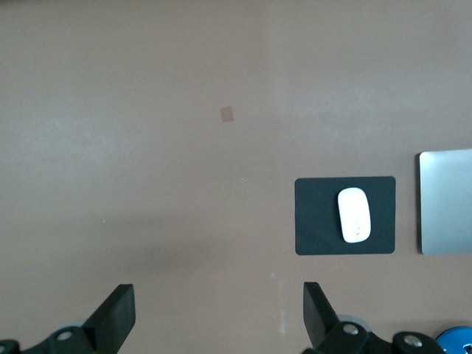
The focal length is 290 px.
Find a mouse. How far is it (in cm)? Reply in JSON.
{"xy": [354, 214], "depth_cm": 56.9}
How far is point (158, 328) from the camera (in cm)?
62.3
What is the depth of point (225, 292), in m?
0.61
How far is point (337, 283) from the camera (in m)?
0.60
